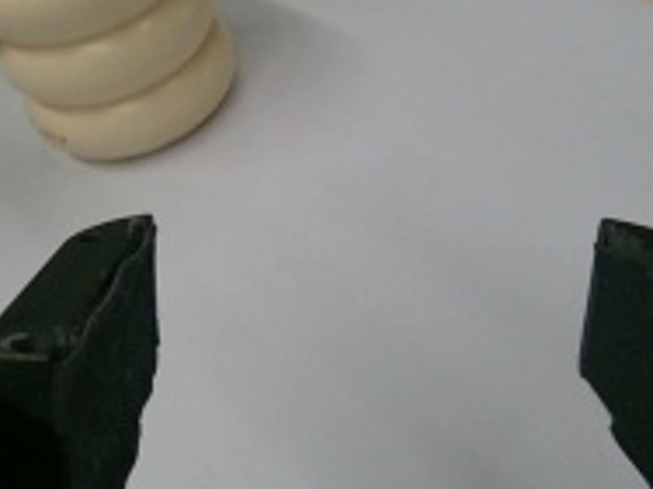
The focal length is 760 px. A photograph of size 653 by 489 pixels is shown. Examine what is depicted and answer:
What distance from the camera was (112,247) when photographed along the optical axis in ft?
0.30

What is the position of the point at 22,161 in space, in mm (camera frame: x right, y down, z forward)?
(-148, -41, 361)

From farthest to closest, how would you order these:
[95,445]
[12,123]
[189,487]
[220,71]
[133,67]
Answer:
[12,123]
[220,71]
[133,67]
[189,487]
[95,445]

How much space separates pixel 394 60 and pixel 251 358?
166 mm

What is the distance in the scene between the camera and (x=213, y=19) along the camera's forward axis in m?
0.34

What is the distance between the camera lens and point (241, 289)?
0.28m

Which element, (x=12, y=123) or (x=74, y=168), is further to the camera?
(x=12, y=123)

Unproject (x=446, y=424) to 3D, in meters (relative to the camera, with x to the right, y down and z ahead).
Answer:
(0.036, 0.055, 0.234)

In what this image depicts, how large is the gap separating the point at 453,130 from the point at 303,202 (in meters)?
0.07

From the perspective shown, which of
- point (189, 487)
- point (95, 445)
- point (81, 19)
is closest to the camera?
point (95, 445)

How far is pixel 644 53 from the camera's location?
32.5cm

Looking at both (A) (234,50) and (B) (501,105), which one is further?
(A) (234,50)

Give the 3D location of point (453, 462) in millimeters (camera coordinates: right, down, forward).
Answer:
(37, 64, 227)

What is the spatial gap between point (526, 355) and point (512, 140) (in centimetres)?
9.9

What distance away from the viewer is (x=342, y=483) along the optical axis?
229 mm

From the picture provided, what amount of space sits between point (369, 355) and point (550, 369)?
0.189 feet

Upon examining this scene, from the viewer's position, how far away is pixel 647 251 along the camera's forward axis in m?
0.09

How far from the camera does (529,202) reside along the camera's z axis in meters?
0.28

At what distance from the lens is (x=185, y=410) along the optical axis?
256mm

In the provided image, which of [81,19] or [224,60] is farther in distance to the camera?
[224,60]

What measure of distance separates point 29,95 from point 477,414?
227 millimetres

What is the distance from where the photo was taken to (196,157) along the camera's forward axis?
0.34m

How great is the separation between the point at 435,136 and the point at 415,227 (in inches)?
1.97
